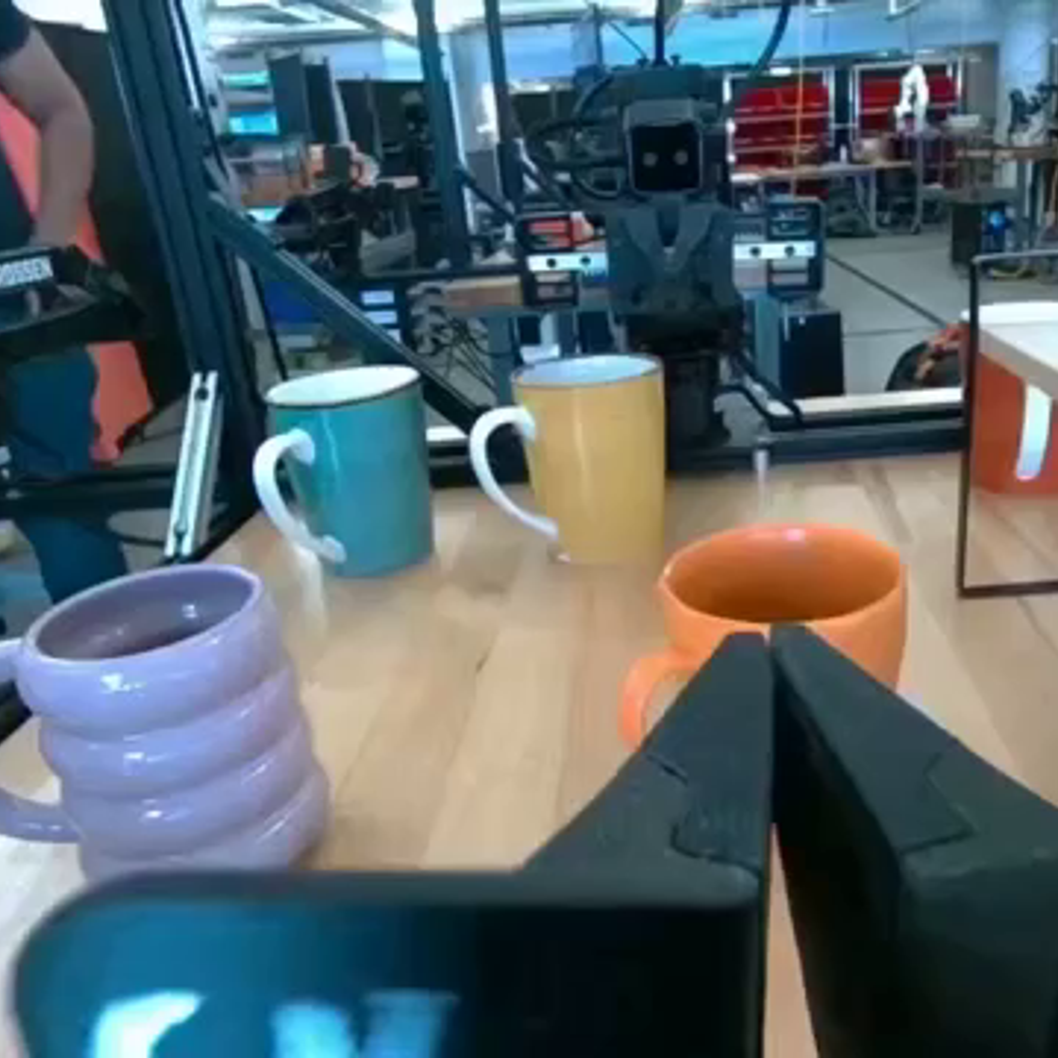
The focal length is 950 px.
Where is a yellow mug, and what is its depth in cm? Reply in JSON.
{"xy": [589, 412], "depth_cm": 55.3}
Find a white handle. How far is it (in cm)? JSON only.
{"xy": [295, 442], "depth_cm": 56.1}
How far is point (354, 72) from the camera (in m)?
3.579
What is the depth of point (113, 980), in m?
0.035
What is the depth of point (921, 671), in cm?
44.9
